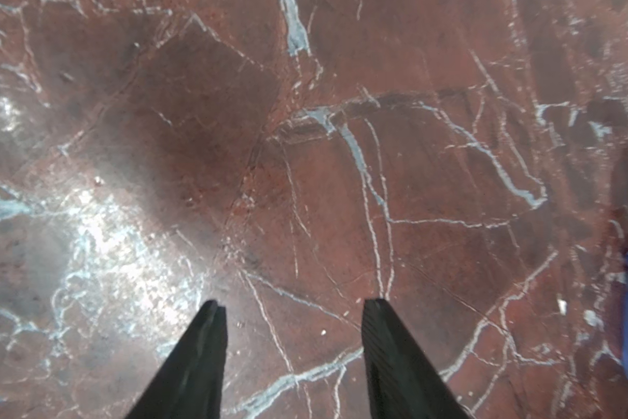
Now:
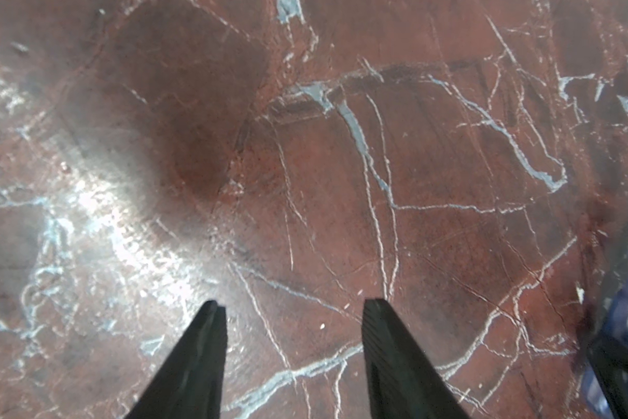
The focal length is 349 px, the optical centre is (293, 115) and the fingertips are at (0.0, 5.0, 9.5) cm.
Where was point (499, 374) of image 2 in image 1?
[488, 382]
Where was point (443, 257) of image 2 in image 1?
[434, 268]
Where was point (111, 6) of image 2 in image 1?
[145, 40]
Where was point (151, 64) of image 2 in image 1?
[177, 90]
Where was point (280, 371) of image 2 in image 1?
[284, 375]
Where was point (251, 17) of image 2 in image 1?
[264, 50]
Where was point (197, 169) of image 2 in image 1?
[214, 184]
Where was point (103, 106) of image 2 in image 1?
[134, 127]
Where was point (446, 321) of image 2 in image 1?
[437, 329]
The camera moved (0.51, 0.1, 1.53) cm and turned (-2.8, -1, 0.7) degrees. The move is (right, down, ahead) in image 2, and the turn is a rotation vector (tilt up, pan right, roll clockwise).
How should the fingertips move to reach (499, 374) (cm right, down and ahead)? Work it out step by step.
Same point in image 1: (488, 382)
Lens distortion: small
With the camera's turn undone = (488, 382) rotated by (2.8, 1, -0.7) degrees = (492, 356)
Shift in y = 356 - 374 = -18 px
Pixels from centre = 356 - 115 = 241 px
Depth = (focal length * move down - pixels from centre * move ahead) / shift = (349 * 0.1 - 241 * 1.53) / (-18) = (34.9 - 368.73) / (-18) = -333.83 / (-18) = 18.5 cm
Right of the camera: about 10.9 cm
Down from the camera: about 12.8 cm
From the fingertips = (right, down, depth) - fingertips = (10.9, 12.8, 18.5) - (0.0, 5.0, 9.5) = (10.9, 7.8, 9.0) cm
Between the fingers? no
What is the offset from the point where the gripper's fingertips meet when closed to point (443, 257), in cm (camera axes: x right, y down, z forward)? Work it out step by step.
Same point in image 1: (434, 268)
Lens distortion: small, but non-square pixels can throw off triangulation
Estimated depth: about 15.4 cm
Right of the camera: about 6.6 cm
Down from the camera: about 5.8 cm
From the fingertips = (right, down, depth) - fingertips = (6.6, 5.8, 15.4) - (0.0, 5.0, 9.5) = (6.6, 0.8, 5.9) cm
Between the fingers? no
